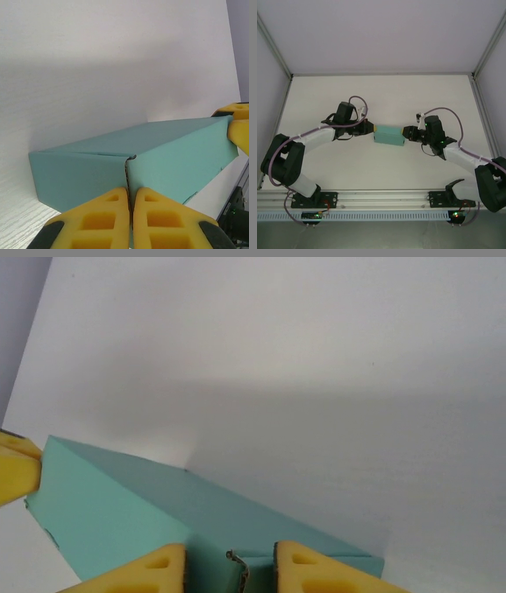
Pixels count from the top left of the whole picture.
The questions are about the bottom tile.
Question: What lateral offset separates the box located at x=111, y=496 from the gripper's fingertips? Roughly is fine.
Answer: left: 4 cm

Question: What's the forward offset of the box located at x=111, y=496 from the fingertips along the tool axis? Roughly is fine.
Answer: around 4 cm

